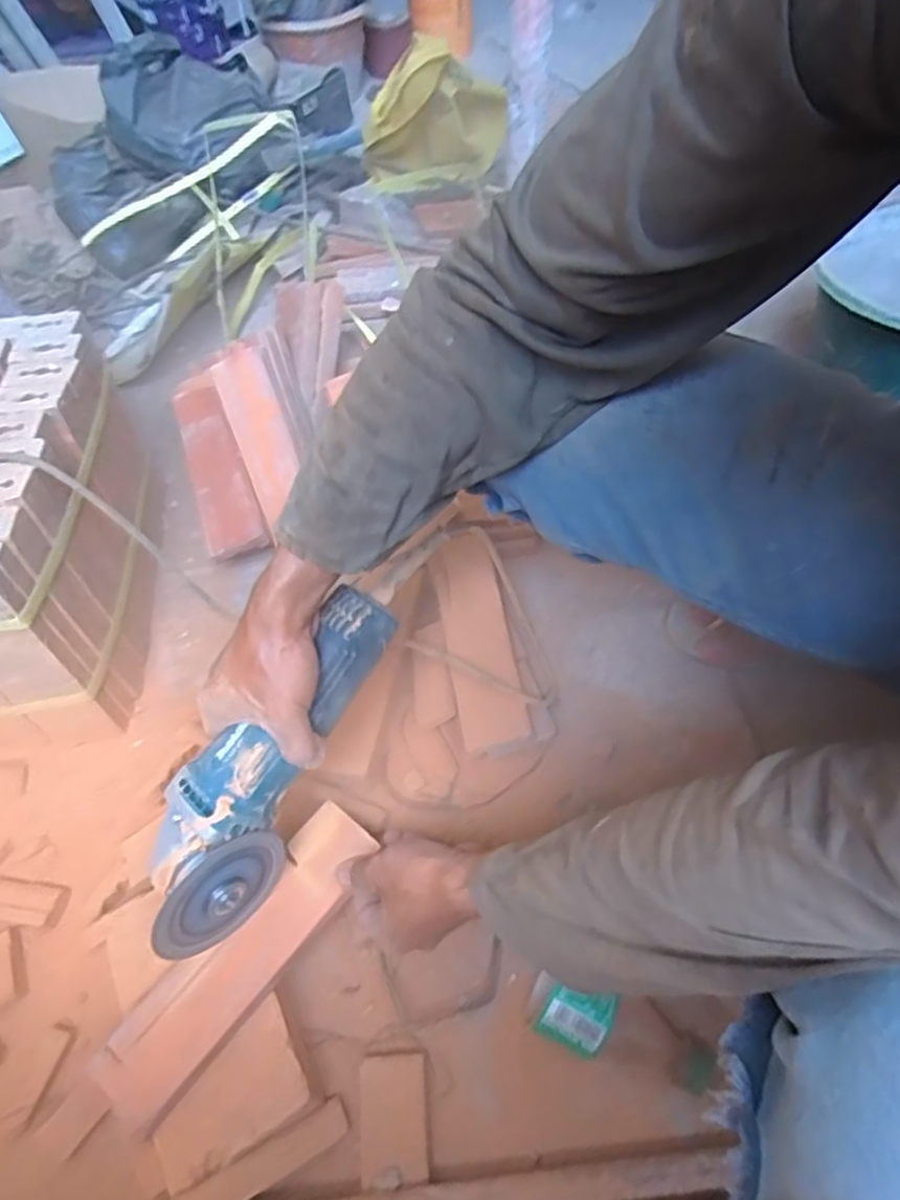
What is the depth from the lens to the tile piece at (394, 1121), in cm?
49.2
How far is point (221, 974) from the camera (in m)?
0.50
